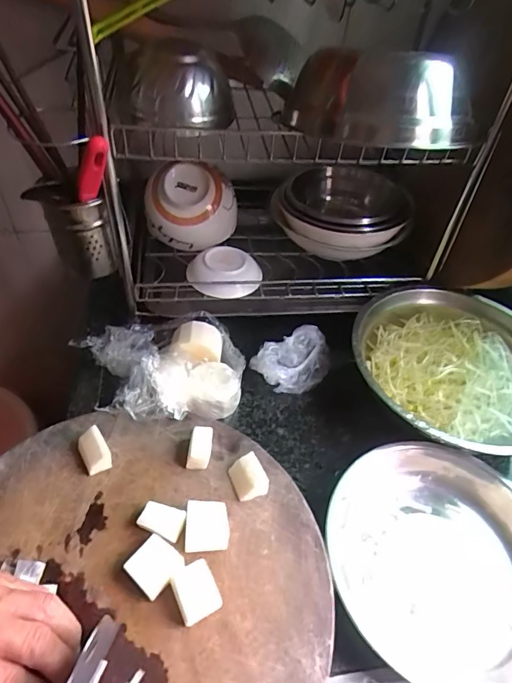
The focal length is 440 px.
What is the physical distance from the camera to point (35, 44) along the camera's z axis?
20.06 inches

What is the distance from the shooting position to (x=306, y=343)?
0.53 m

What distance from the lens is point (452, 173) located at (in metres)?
0.59

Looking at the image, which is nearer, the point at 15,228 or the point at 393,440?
the point at 393,440

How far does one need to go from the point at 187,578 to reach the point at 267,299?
34.1cm

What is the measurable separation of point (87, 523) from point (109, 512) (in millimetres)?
18

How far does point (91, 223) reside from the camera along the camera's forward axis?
0.46m

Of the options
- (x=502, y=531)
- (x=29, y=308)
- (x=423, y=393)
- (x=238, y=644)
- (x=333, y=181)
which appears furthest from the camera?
(x=29, y=308)

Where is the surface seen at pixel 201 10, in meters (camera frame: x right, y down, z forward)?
(-0.061, -0.370, 0.490)

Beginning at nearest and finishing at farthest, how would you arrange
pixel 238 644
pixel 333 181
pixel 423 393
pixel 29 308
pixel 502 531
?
1. pixel 238 644
2. pixel 502 531
3. pixel 423 393
4. pixel 333 181
5. pixel 29 308

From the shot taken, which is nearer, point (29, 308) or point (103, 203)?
point (103, 203)

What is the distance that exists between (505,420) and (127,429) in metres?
0.38

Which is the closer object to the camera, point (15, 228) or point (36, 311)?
point (15, 228)

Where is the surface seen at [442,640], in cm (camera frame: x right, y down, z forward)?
(15.0, 24.1, 35.2)

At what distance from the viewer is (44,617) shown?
26.8 cm

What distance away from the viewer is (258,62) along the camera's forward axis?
0.49m

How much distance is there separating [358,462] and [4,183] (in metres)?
0.64

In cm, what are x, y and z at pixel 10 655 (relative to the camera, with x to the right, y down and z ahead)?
(-14.1, 18.1, 25.2)

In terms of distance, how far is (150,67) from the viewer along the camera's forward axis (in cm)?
42.9

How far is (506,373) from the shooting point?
496 mm

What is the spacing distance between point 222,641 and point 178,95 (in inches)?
18.53

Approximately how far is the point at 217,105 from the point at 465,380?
0.39m

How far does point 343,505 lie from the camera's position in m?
0.40
